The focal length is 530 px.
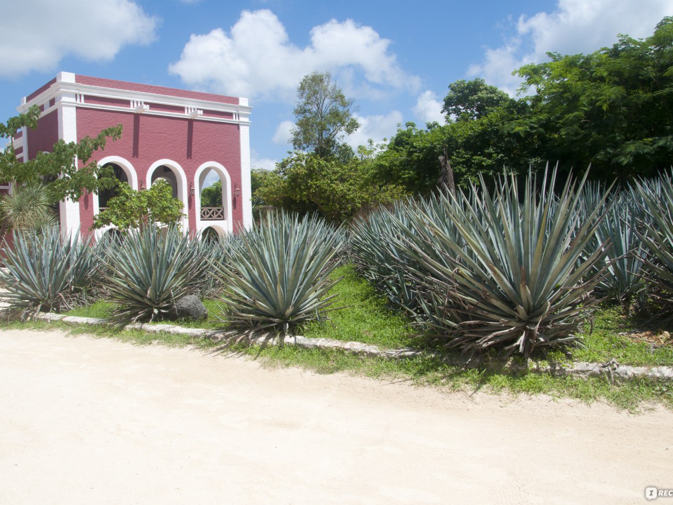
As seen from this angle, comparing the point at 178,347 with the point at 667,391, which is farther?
the point at 178,347

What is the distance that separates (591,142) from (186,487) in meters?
16.2

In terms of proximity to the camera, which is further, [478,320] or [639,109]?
[639,109]

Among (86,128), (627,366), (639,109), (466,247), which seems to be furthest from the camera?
(86,128)

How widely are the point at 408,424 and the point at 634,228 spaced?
411 cm

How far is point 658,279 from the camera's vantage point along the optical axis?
564 cm

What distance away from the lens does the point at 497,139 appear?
784 inches

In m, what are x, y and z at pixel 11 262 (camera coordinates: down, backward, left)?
(0.20, -10.54, 6.42)

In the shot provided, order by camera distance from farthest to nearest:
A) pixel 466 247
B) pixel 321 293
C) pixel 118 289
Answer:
pixel 118 289 > pixel 321 293 > pixel 466 247

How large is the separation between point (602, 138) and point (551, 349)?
1316cm

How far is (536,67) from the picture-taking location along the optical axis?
788 inches

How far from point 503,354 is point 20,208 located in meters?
16.7

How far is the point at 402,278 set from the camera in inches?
271

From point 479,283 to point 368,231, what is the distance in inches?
194

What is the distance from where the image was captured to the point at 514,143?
64.0 ft

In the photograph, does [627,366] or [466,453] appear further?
[627,366]

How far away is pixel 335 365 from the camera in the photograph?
560 centimetres

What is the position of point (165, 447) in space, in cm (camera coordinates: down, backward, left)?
(140, -380, 123)

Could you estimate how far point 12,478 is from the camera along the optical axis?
3420 millimetres

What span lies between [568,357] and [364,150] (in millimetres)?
24894

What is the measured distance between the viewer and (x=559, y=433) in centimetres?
372

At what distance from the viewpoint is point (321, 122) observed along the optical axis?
38.6 m

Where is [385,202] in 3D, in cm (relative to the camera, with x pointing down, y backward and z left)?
(-226, -2360, -221)
